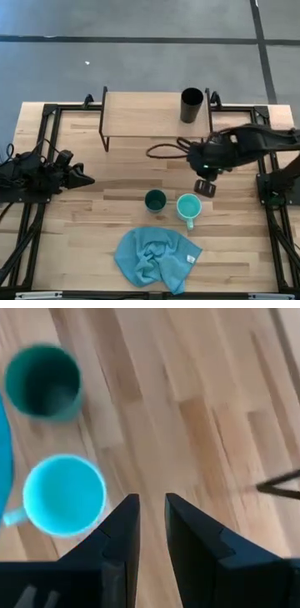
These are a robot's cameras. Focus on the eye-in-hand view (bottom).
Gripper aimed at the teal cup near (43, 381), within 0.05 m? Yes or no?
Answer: no
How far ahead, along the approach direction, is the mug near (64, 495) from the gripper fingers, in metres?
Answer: 0.224
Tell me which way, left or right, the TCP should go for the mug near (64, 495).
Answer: left
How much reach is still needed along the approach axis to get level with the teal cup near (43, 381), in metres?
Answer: 0.267
